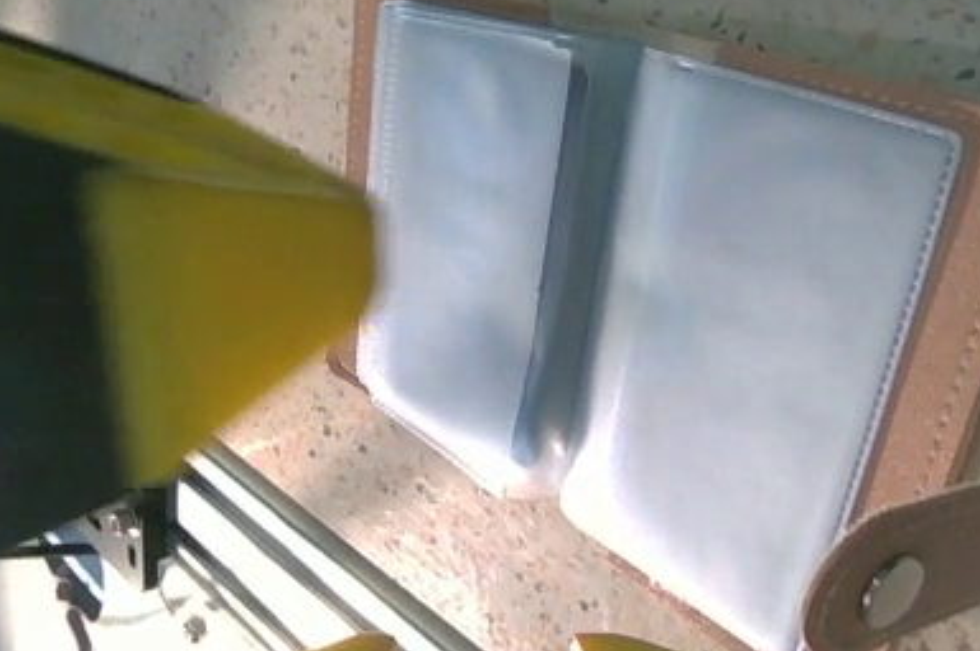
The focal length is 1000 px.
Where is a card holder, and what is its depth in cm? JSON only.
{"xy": [775, 433], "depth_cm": 16.8}
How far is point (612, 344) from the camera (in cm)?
18.9
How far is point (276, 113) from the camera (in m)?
0.28
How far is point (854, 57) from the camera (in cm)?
15.8
